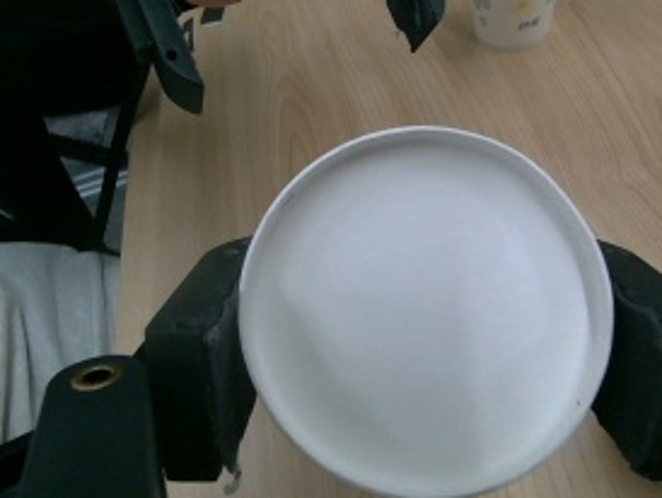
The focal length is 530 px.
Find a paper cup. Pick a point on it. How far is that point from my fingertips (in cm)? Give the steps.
Where the fingertips would meet: pixel (412, 276), depth ≈ 11.2 cm
Paper cup: pixel (426, 313), depth ≈ 8.0 cm
Forward = object depth − fingertip depth = 8.0 − 11.2 = -3.2 cm
Right of the fingertips ≈ 0.0 cm
Down from the fingertips ≈ 0.4 cm
Distance = √(forward² + right² + down²) = √((-3.2)² + 0.0² + 0.4²) = 3.2 cm
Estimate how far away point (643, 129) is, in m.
0.308
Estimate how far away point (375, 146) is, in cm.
8.1
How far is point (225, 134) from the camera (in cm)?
38.1
